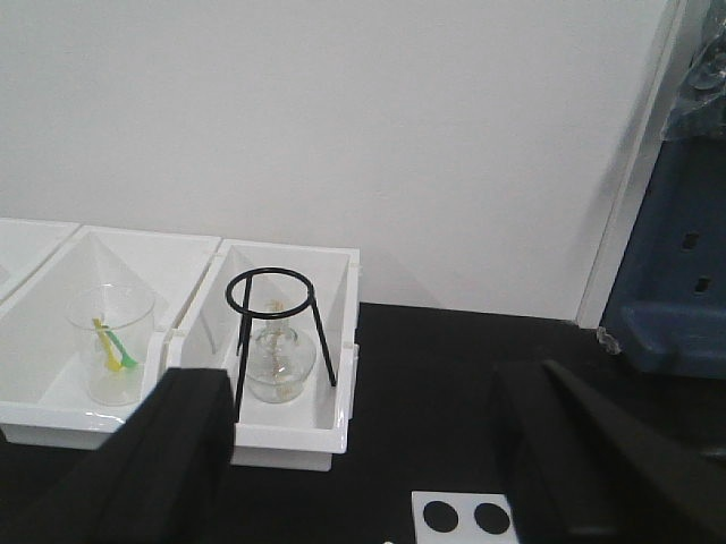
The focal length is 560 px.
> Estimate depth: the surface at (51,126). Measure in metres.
Around 0.639 metres.
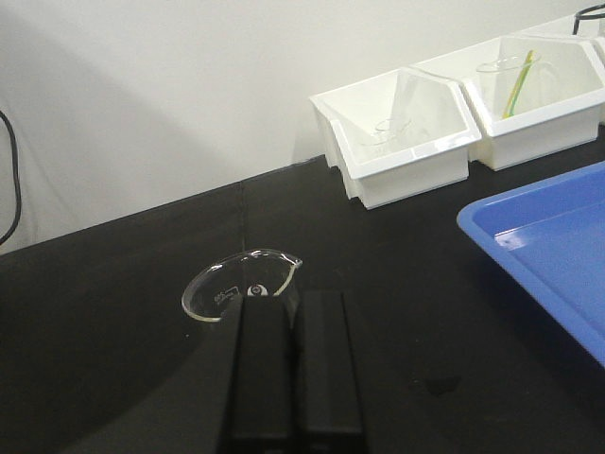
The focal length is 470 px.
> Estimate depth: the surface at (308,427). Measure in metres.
Around 0.072 metres.
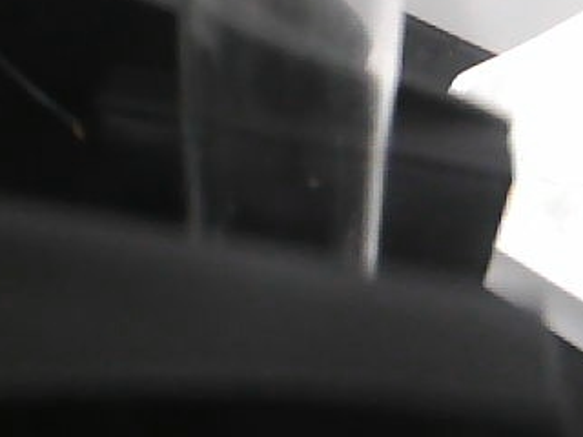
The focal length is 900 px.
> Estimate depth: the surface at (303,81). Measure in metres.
Around 0.088 metres.
